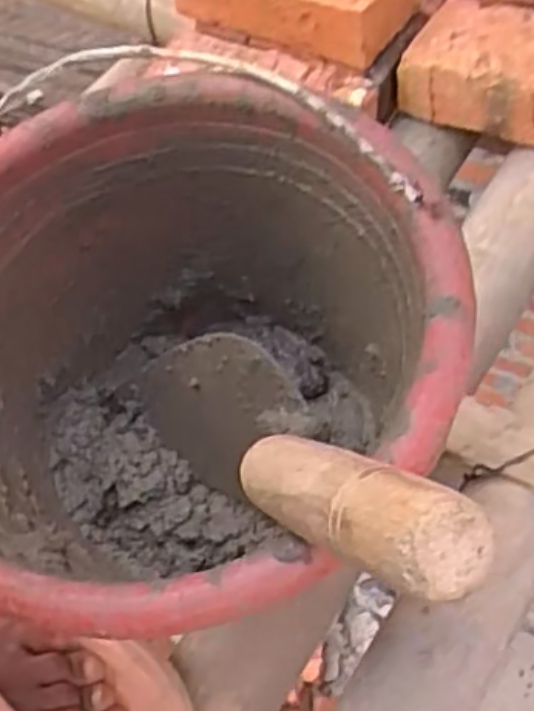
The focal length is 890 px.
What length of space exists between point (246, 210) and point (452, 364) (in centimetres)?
16.9

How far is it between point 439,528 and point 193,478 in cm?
25.4

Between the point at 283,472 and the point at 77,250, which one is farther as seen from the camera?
the point at 77,250

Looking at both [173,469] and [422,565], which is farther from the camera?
[173,469]

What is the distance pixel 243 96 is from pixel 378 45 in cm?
22.6

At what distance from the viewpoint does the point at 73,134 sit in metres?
0.425

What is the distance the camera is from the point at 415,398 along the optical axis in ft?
1.052

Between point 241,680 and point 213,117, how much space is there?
272 millimetres

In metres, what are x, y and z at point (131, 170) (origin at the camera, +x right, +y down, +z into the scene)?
(-0.065, -0.089, 0.441)

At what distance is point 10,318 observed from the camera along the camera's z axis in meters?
0.439

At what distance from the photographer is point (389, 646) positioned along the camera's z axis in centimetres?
42.5

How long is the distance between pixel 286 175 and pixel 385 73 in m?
0.230

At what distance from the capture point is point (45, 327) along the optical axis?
18.12 inches

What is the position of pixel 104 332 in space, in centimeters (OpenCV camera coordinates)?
(-9.0, -1.2, 49.3)

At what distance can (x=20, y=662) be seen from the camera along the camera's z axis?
402 millimetres

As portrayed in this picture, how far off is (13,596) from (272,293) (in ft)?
0.776

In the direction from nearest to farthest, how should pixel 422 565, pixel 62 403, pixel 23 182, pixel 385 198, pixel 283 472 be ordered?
pixel 422 565 < pixel 283 472 < pixel 385 198 < pixel 23 182 < pixel 62 403

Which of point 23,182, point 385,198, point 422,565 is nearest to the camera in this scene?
point 422,565

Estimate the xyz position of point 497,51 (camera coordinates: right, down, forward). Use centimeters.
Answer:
(14.8, -19.3, 59.1)

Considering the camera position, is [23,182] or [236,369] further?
[23,182]

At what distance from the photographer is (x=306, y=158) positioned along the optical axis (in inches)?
16.23

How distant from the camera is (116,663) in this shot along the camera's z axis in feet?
1.340

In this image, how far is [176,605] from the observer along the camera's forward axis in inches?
11.58
